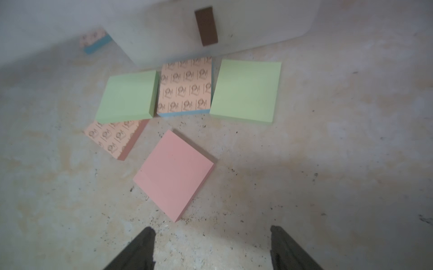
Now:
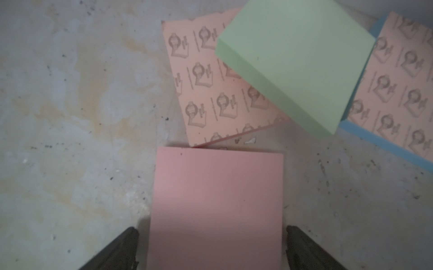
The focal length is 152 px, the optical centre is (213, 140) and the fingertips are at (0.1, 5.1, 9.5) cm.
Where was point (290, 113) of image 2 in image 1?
[138, 118]
